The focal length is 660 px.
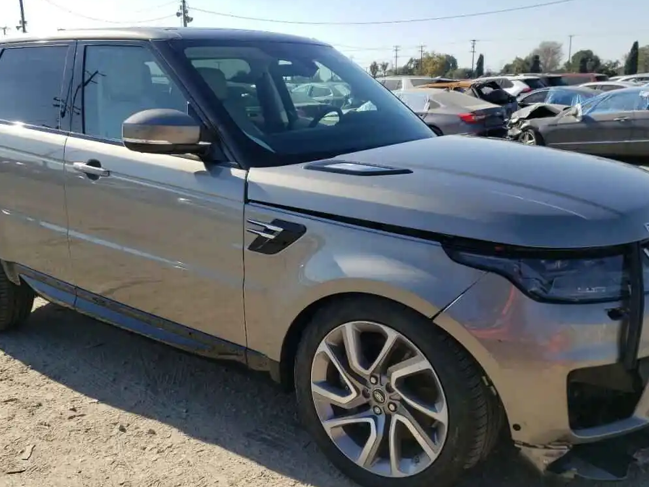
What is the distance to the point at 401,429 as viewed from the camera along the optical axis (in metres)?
2.62

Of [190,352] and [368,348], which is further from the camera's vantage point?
[190,352]

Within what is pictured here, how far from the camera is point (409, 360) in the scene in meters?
2.47

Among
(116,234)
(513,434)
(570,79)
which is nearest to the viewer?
(513,434)

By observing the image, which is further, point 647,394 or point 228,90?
point 228,90

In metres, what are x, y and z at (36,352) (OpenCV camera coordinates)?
(-1.85, 0.70, 4.19)

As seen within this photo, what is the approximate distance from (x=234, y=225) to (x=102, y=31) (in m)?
1.54

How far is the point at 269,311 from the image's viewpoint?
2814 millimetres

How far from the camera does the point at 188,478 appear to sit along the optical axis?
286 centimetres

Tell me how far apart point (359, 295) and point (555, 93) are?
16311mm

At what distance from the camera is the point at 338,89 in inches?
146

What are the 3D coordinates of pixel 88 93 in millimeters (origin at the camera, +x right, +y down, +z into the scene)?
(-1279, -813, 3567)

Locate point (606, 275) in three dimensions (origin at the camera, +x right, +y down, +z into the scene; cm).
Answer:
(95, 11, 228)

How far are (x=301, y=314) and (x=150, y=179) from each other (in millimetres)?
1005

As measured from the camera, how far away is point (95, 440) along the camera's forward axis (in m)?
3.18

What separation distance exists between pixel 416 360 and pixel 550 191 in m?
0.81

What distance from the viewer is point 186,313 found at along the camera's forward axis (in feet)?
10.4

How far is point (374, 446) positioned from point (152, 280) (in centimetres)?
135

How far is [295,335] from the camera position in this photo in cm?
286

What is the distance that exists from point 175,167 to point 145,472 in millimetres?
1375

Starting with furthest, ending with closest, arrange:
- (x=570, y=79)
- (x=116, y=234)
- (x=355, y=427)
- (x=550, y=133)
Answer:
(x=570, y=79)
(x=550, y=133)
(x=116, y=234)
(x=355, y=427)

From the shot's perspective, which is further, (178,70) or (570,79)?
(570,79)

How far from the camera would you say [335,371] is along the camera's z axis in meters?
2.75
